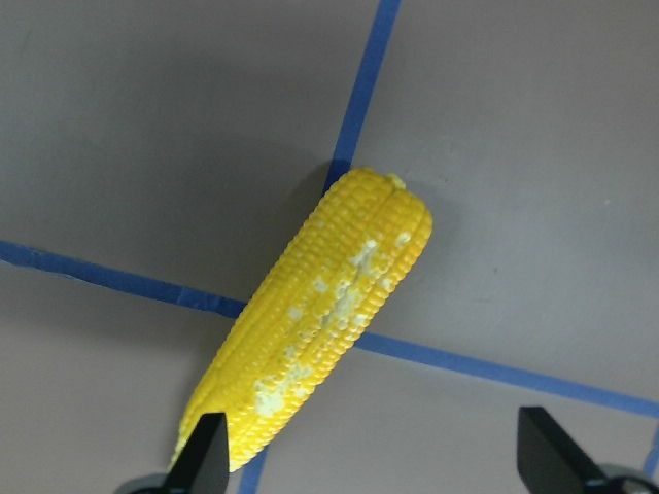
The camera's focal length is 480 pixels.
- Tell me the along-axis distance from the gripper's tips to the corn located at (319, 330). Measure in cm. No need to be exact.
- 5 cm
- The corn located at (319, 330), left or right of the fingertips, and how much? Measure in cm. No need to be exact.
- 2 cm left
